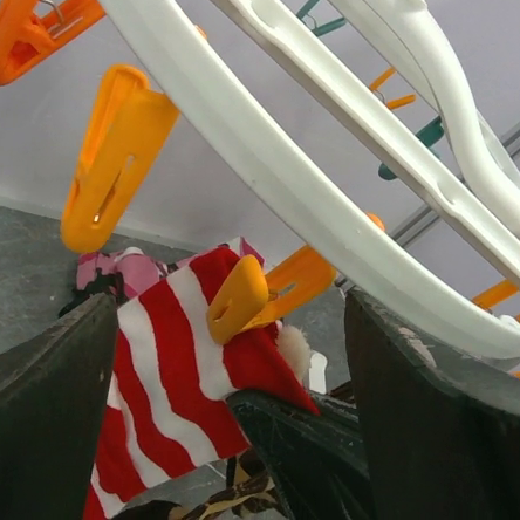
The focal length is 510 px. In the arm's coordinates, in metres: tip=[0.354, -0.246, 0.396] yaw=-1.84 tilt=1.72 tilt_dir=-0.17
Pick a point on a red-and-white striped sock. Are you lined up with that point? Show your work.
Red-and-white striped sock: pixel (171, 430)
Going straight down, the gripper lands at: (229, 305)
Error right in the image ≈ 0.023 m, after correcting for the viewing angle (in raw pixels, the point is left of the landing spot)
Error up in the image ≈ 0.002 m
Image right, in the arm's axes = (cos(yaw), sin(yaw)) = (cos(-1.84), sin(-1.84)) = (-0.266, -0.964)
Image up, in the arm's axes = (-sin(yaw), cos(yaw)) = (0.964, -0.266)
Move = error right × image right + error up × image up = 0.023 × (-0.266, -0.964) + 0.002 × (0.964, -0.266) = (-0.004, -0.023) m
Goal = tip + move = (0.354, -0.246) + (-0.004, -0.023) = (0.350, -0.269) m
Distance to move = √((-0.004)² + (-0.023)²) = 0.023 m
Lined up (within 0.02 m)? 0.023 ≥ 0.02, so no
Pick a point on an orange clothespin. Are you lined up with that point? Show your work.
Orange clothespin: pixel (258, 298)
Going straight down, the gripper lands at: (229, 305)
Error right in the image ≈ 0.010 m
Error up in the image ≈ 0.008 m
Image right, in the arm's axes = (cos(yaw), sin(yaw)) = (cos(-1.84), sin(-1.84)) = (-0.266, -0.964)
Image up, in the arm's axes = (-sin(yaw), cos(yaw)) = (0.964, -0.266)
Move = error right × image right + error up × image up = 0.010 × (-0.266, -0.964) + 0.008 × (0.964, -0.266) = (0.005, -0.012) m
Goal = tip + move = (0.354, -0.246) + (0.005, -0.012) = (0.359, -0.258) m
Distance to move = √(0.005² + (-0.012)²) = 0.013 m
Lined up (within 0.02 m)? 0.013 < 0.02, so yes
